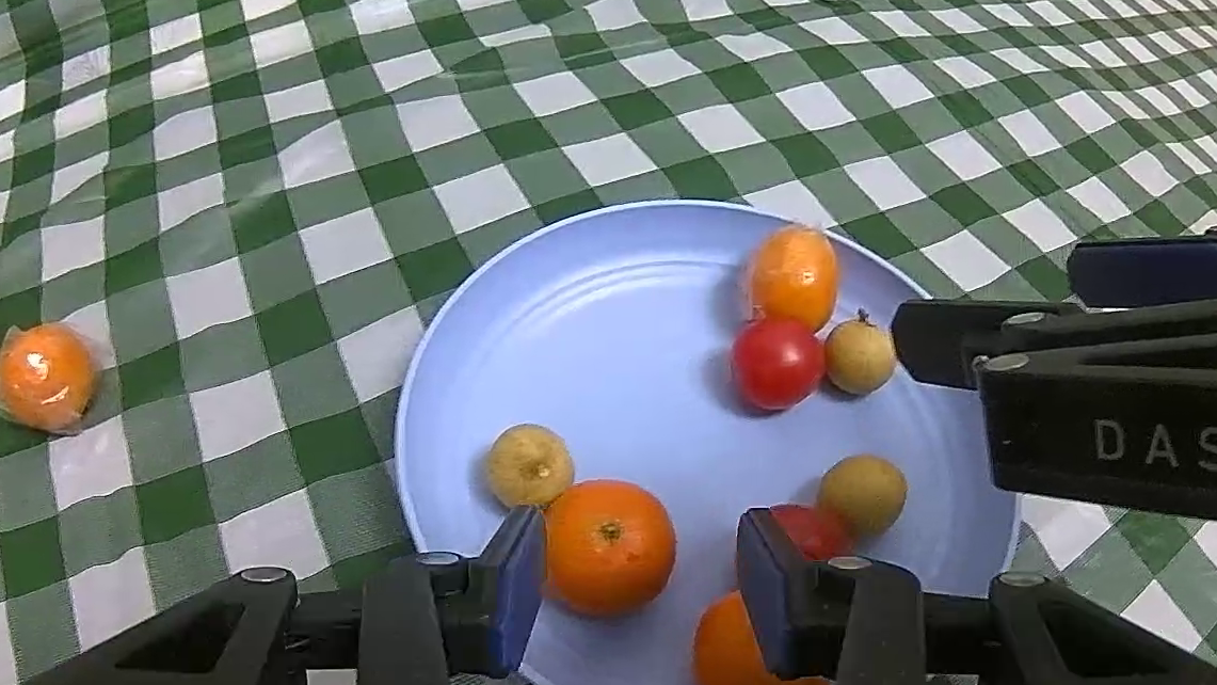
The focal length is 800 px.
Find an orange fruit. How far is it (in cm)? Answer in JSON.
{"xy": [605, 528], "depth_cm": 20.8}
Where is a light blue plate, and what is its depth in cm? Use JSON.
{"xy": [593, 331], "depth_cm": 28.6}
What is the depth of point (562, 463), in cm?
23.3
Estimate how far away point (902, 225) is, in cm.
35.8
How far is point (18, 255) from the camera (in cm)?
27.9
